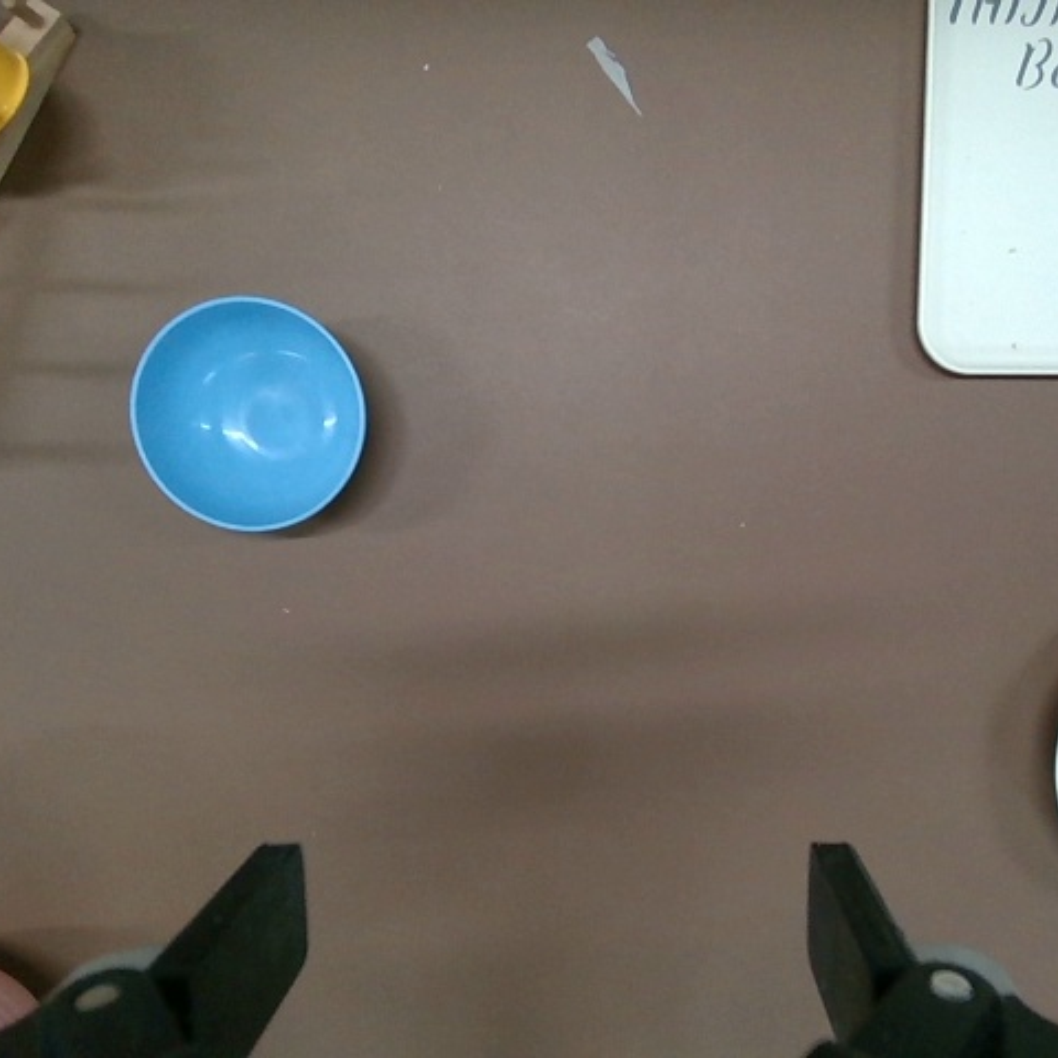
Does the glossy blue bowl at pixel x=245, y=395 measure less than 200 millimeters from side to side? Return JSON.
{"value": true}
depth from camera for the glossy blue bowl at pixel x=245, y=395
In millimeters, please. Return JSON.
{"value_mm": 525}
